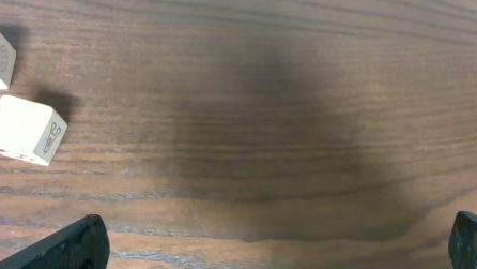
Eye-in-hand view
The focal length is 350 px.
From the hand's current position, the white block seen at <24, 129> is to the left.
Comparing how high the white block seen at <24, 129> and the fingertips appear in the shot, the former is higher.
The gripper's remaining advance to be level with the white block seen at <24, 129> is 107 millimeters.
